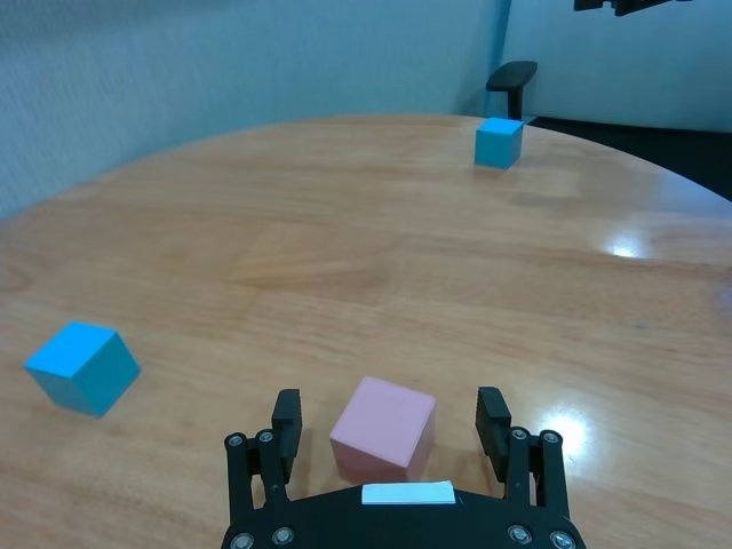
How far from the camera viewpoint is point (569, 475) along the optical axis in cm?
17.1

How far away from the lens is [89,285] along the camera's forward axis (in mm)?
299

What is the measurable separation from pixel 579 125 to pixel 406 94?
1.964 feet

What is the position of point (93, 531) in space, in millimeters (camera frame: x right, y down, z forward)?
(-103, 97, 171)

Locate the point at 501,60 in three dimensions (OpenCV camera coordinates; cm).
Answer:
(39.3, -61.2, 124.4)

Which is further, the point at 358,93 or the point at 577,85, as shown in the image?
the point at 577,85

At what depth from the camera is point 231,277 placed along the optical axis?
29.1cm

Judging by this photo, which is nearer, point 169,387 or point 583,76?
point 169,387

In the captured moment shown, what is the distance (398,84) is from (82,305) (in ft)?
2.49

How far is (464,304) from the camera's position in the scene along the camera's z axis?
0.25 metres

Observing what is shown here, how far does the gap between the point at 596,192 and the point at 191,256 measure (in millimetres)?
297

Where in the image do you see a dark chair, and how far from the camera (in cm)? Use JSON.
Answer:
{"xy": [511, 80], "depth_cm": 107.1}

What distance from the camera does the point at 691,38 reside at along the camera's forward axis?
3.375 ft

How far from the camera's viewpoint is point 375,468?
156 millimetres

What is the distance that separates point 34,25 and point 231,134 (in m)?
0.19

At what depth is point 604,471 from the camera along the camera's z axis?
17.0 centimetres

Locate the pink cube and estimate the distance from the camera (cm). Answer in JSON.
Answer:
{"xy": [386, 427], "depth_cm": 15.8}

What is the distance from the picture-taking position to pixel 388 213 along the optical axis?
0.33 metres
